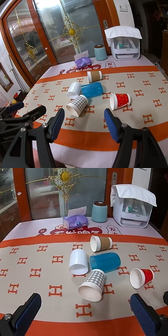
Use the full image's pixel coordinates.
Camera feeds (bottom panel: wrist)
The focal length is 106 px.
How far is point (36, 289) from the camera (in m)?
0.333
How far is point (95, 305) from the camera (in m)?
0.306
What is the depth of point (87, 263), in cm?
36.7
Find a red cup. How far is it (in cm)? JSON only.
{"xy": [142, 278], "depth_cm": 30.9}
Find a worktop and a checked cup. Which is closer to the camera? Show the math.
Worktop: at (50, 333), depth ≈ 23.8 cm
Checked cup: at (92, 285), depth ≈ 27.6 cm
Comparison: 23.8 < 27.6
Closer: worktop
